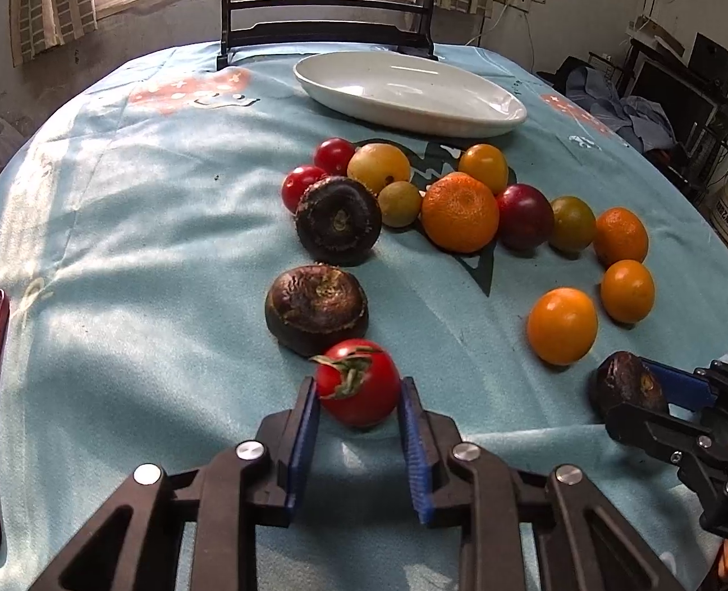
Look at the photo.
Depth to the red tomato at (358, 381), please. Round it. 4 inches
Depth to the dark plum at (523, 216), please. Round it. 7 inches
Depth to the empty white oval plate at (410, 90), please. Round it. 14 inches
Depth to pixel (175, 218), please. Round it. 7 inches
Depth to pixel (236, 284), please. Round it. 6 inches
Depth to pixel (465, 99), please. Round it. 15 inches
